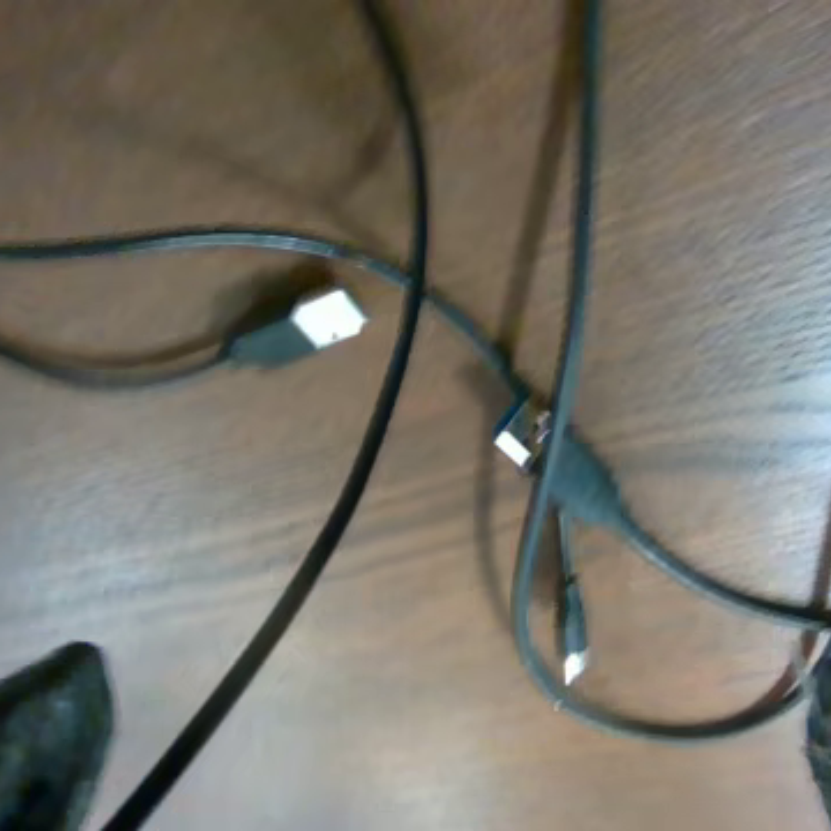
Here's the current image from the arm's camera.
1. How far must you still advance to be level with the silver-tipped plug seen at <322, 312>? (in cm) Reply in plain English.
The silver-tipped plug seen at <322, 312> lies ahead of the gripper tips, along the gripper axis, by 9 cm.
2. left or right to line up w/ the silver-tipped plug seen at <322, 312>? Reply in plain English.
The silver-tipped plug seen at <322, 312> is positioned to the gripper's left.
